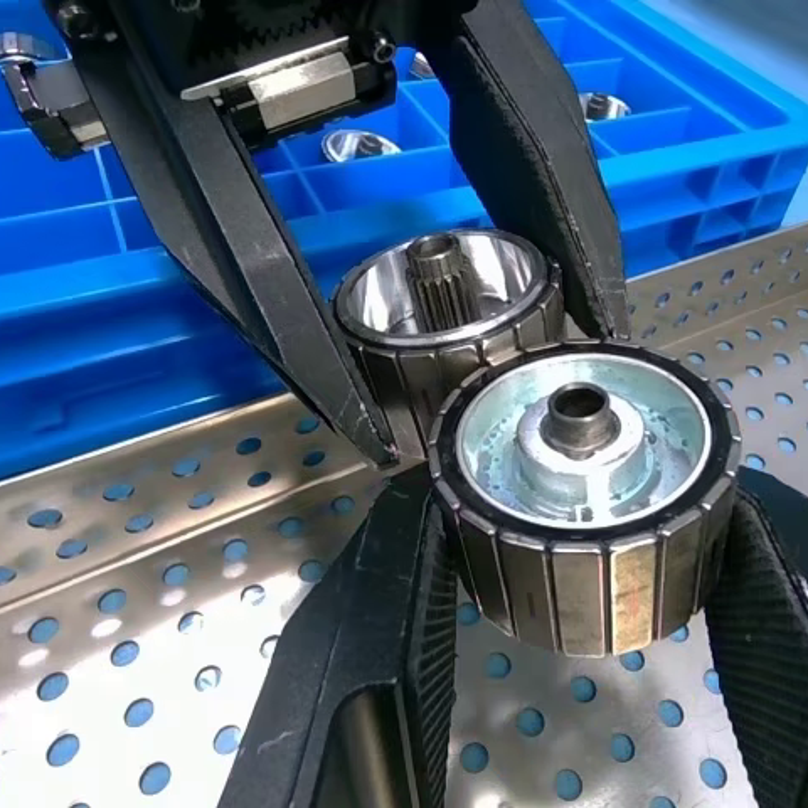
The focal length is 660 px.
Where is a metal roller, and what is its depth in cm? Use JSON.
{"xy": [583, 458], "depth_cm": 7.2}
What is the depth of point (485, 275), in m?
0.107
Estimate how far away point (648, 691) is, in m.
0.156
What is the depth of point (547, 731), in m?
0.148
